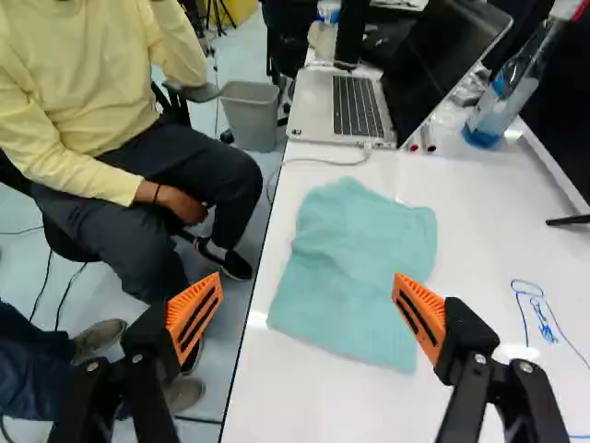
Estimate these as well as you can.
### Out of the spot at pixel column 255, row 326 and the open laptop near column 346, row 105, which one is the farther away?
the open laptop near column 346, row 105

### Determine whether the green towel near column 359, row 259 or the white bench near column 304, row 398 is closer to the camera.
the white bench

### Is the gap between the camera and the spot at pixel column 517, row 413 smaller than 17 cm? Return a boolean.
true

